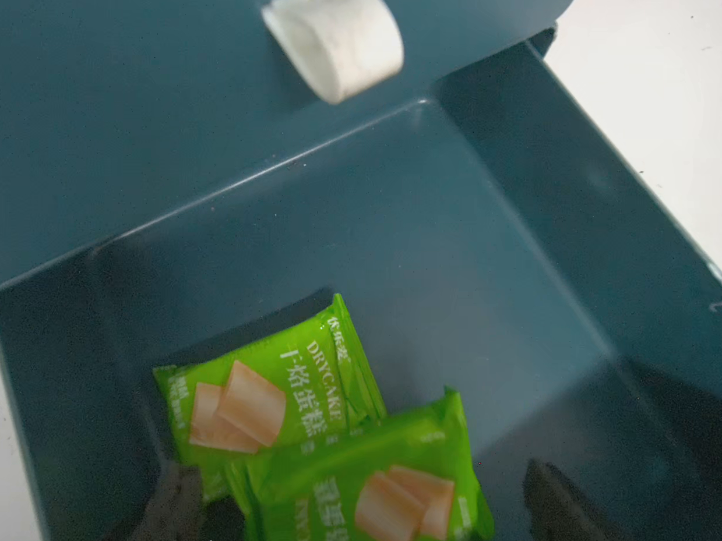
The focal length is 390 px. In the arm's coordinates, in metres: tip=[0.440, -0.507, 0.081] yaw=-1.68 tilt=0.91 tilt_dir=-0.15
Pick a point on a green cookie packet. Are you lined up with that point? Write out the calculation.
Green cookie packet: at (284, 391)
Where the gripper would land if it went straight down: (333, 465)
Offset right in the image ≈ -0.020 m
Offset up in the image ≈ 0.024 m
Image right, in the arm's axes = (cos(yaw), sin(yaw)) = (cos(-1.68), sin(-1.68)) = (-0.109, -0.994)
Image up, in the arm's axes = (-sin(yaw), cos(yaw)) = (0.994, -0.109)
Move = offset right * image right + offset up * image up = -0.020 * (-0.109, -0.994) + 0.024 * (0.994, -0.109) = (0.026, 0.017) m
Target = tip + move = (0.440, -0.507) + (0.026, 0.017) = (0.466, -0.490) m
Length of the move = sqrt(0.026^2 + 0.017^2) = 0.031 m
Lined up (within 0.02 m)? 0.031 >= 0.02, so no
